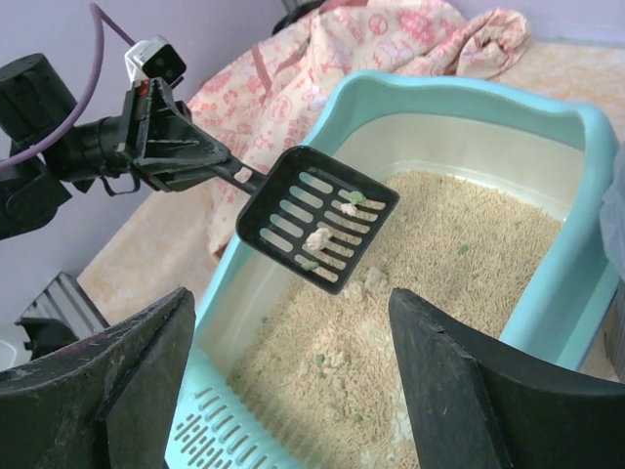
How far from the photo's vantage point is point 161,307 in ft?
0.383

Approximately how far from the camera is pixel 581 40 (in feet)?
1.896

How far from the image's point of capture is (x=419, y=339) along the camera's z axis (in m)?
0.116

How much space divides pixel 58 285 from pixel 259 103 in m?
0.506

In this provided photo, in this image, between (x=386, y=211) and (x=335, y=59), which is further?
(x=335, y=59)

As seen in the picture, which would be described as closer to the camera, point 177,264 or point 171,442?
point 171,442

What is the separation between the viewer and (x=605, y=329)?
0.377 m

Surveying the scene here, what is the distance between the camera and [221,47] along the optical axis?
85.4 centimetres

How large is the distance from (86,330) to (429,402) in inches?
27.67

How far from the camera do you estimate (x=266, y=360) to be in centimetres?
50.0

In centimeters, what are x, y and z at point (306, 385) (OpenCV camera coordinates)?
(-0.7, 16.6, 46.2)

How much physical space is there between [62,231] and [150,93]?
1.611 feet

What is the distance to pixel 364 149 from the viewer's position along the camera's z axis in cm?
54.4

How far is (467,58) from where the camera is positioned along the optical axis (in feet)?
1.928

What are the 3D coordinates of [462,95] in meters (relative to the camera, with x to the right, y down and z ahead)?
(0.143, -0.133, 0.405)

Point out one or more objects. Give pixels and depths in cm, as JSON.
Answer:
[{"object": "scoop", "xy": [318, 217], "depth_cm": 35.6}]

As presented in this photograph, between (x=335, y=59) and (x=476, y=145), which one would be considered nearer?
(x=476, y=145)

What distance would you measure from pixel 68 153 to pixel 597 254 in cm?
47.3
